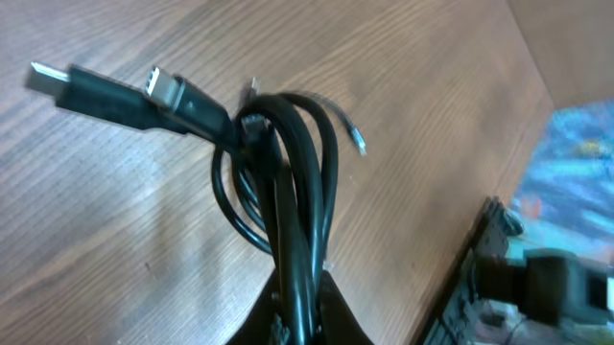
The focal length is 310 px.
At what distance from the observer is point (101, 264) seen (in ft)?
0.825

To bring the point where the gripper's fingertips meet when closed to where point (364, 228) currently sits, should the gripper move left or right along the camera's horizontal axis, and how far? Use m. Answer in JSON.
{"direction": "right", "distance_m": 0.073}

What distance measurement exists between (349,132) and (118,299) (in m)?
0.302

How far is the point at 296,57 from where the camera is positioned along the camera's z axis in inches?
14.81

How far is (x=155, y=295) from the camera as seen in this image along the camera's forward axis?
26.9 centimetres

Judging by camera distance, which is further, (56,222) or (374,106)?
(374,106)

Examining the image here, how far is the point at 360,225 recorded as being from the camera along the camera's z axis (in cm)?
39.7

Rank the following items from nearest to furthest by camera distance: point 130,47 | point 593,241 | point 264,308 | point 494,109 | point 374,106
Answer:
point 264,308
point 130,47
point 374,106
point 494,109
point 593,241

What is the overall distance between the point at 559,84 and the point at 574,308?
1.995ft

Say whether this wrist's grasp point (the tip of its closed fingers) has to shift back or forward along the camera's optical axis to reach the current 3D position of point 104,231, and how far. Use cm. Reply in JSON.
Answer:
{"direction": "forward", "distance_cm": 16.0}

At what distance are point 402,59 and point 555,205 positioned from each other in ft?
2.671

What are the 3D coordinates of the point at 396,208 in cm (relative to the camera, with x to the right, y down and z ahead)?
(12.3, 4.9, 43.4)

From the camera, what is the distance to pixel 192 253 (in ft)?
0.947

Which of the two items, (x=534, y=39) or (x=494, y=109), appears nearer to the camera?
(x=494, y=109)

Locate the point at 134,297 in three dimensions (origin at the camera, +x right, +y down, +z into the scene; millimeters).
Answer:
(-146, 105, 261)

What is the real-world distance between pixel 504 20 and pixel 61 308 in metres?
0.874

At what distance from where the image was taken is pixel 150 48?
0.953ft

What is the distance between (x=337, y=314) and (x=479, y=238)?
514 mm

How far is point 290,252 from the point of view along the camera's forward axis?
71 mm

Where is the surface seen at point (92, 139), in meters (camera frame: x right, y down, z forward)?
(-0.180, -0.028, 0.258)

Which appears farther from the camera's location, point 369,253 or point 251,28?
point 369,253

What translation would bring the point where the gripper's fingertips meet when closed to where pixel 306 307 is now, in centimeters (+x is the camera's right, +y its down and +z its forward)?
(0.1, -0.5, -2.9)

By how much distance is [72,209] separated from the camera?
0.246 m

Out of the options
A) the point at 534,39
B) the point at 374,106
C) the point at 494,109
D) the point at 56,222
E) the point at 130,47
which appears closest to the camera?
the point at 56,222

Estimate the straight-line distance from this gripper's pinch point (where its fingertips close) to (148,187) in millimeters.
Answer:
230

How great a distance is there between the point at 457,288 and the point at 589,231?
2.638ft

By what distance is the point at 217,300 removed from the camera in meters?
0.296
